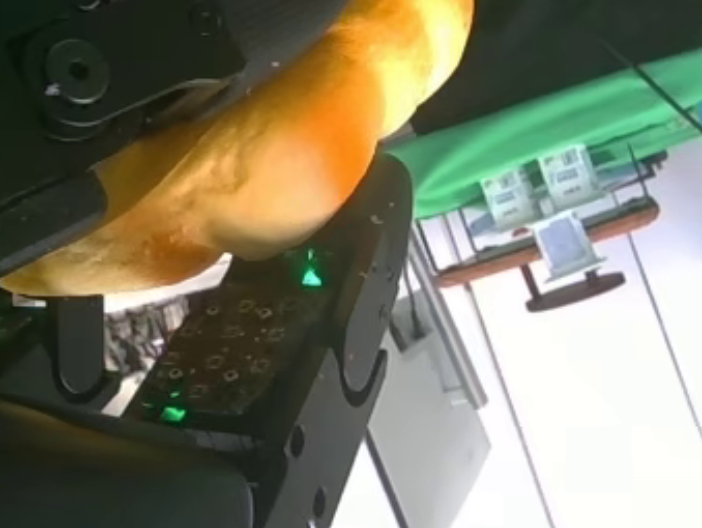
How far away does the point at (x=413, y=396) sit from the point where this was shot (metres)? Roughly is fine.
1.3 metres
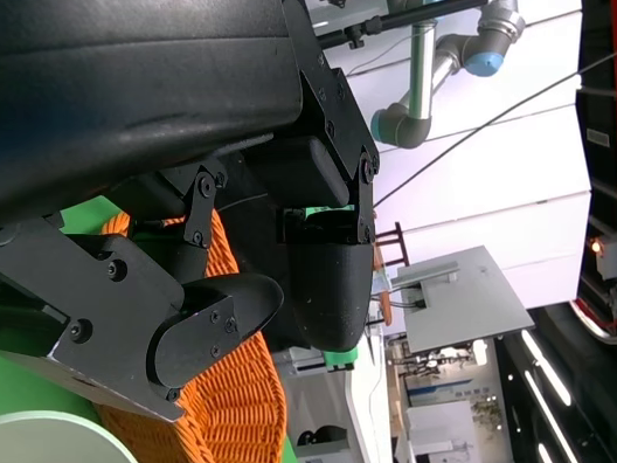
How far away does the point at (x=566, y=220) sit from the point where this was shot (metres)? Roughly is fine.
2.1 metres
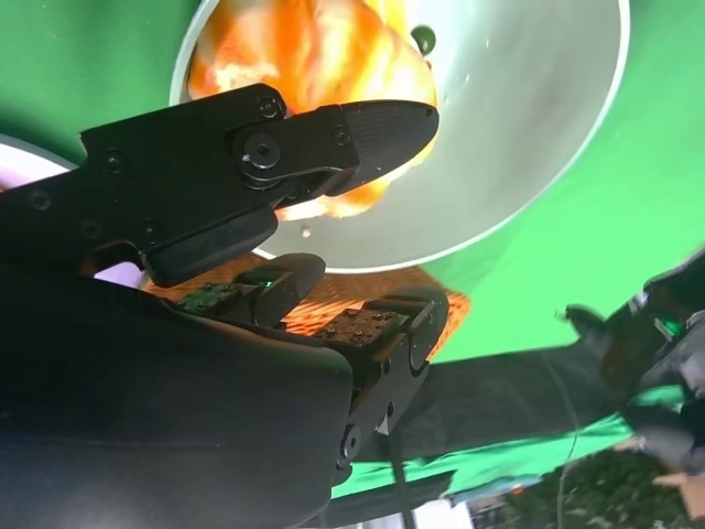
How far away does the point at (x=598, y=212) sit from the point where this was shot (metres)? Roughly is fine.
0.4 metres
